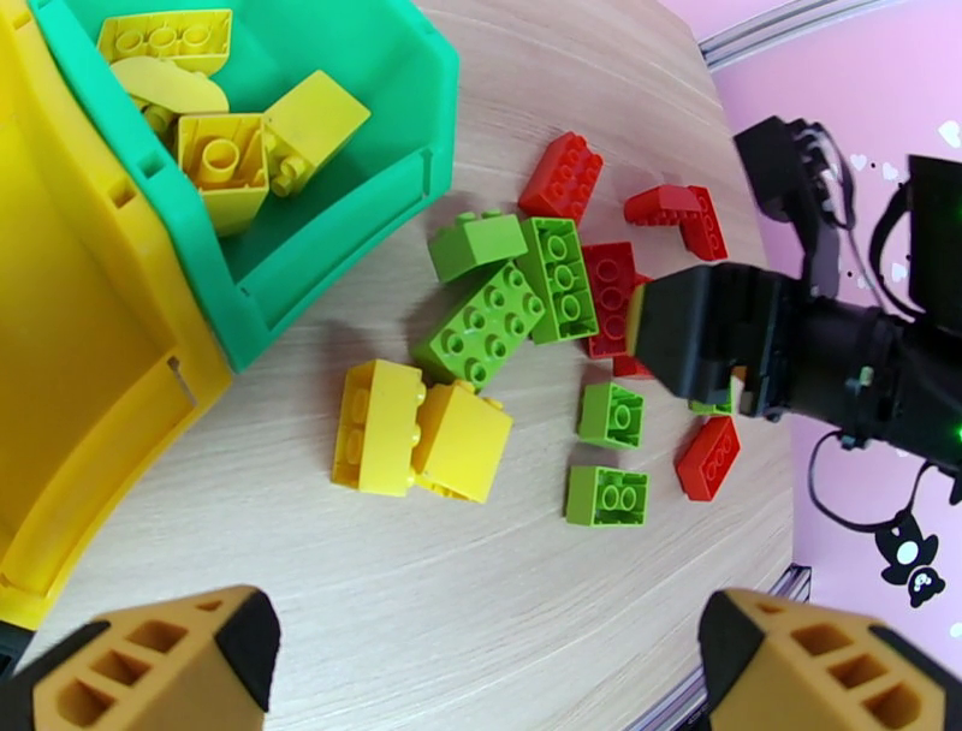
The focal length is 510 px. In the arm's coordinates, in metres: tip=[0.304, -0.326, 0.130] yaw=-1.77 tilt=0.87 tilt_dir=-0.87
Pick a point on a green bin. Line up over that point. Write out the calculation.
Green bin: pixel (348, 227)
Where the gripper would land: (307, 535)
Offset right in the image ≈ -0.004 m
Offset up in the image ≈ 0.111 m
Image right, in the arm's axes = (cos(yaw), sin(yaw)) = (cos(-1.77), sin(-1.77)) = (-0.198, -0.980)
Image up, in the arm's axes = (-sin(yaw), cos(yaw)) = (0.980, -0.198)
Move = offset right * image right + offset up * image up = -0.004 * (-0.198, -0.980) + 0.111 * (0.980, -0.198) = (0.110, -0.018) m
Target = tip + move = (0.304, -0.326) + (0.110, -0.018) = (0.414, -0.344) m
Length of the move = sqrt(0.110^2 + (-0.018)^2) = 0.111 m
Already lined up (within 0.02 m)? 0.111 >= 0.02, so no
